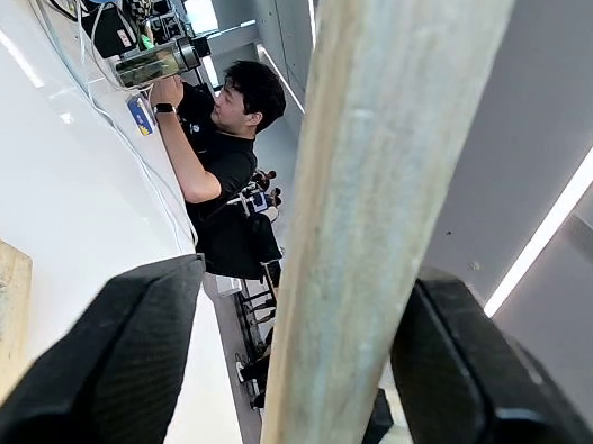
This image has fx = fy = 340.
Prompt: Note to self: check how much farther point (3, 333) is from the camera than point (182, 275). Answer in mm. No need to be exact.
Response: approx. 103 mm

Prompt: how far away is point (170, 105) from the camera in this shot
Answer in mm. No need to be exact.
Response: approx. 1011 mm

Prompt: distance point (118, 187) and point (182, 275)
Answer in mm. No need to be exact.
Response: approx. 506 mm

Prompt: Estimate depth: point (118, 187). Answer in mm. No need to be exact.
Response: approx. 520 mm

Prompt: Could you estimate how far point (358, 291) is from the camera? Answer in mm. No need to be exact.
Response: approx. 61 mm

